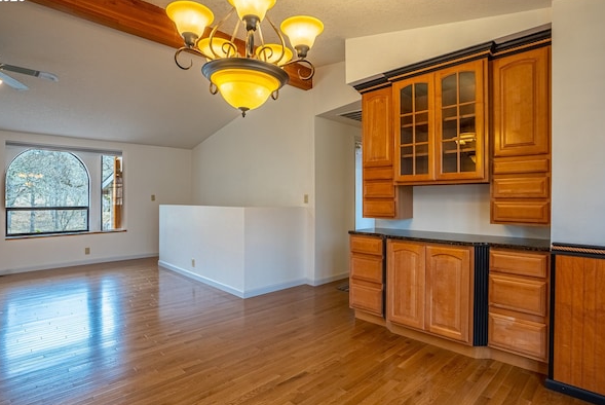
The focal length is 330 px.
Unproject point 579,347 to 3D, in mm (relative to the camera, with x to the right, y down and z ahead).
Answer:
(1704, 893, 1985)

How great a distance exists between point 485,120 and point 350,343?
2.09 metres

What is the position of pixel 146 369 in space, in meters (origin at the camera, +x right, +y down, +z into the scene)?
(-1.12, 1.20, 2.37)

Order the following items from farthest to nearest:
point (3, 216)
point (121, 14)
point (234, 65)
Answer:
point (3, 216), point (121, 14), point (234, 65)

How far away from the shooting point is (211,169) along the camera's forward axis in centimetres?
675

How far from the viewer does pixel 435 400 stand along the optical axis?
199cm

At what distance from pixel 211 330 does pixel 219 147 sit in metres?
4.15

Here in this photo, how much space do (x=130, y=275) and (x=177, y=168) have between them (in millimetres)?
2780

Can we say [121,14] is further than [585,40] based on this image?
Yes

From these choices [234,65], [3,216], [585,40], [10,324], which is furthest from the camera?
[3,216]

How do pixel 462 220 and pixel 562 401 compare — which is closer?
pixel 562 401

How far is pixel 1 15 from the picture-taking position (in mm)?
2878

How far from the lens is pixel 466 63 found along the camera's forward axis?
2589 millimetres

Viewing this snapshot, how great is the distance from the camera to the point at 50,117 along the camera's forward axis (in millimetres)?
4978

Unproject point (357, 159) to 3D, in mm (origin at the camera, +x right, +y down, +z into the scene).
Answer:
(966, -738, 5726)

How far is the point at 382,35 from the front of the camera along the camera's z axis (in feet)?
10.5

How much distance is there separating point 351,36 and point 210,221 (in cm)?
296

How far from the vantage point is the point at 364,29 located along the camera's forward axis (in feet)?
10.1

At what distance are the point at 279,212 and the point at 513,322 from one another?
9.49 ft

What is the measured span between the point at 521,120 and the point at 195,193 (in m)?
6.36

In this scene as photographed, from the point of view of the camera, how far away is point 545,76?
2291mm

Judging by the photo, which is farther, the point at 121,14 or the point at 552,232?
the point at 121,14

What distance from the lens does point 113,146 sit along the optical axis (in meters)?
6.34
